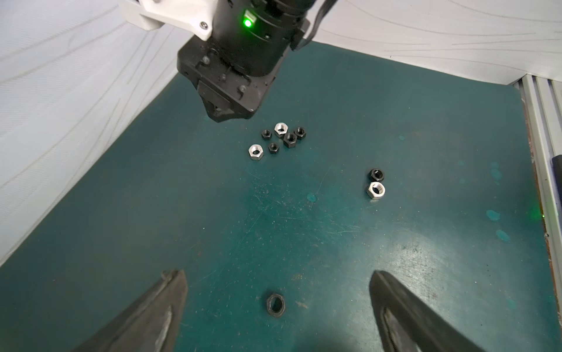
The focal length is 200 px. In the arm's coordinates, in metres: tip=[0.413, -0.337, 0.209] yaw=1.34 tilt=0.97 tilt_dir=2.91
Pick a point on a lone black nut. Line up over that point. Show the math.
Lone black nut: pixel (275, 304)
Where the gripper would land: (279, 284)
Error right in the image: about -0.005 m
Error up in the image: about -0.022 m
Image right, in the arm's axes = (cos(yaw), sin(yaw)) = (cos(1.34), sin(1.34)) = (0.229, 0.973)
Image up, in the arm's axes = (-sin(yaw), cos(yaw)) = (-0.973, 0.229)
Move = error right * image right + error up * image up = -0.005 * (0.229, 0.973) + (-0.022) * (-0.973, 0.229) = (0.020, -0.010) m
Target = tip + move = (0.413, -0.337) + (0.020, -0.010) = (0.433, -0.347) m
Length of the move = sqrt(0.020^2 + (-0.010)^2) = 0.022 m
Already lined up (within 0.02 m)? 0.022 >= 0.02, so no
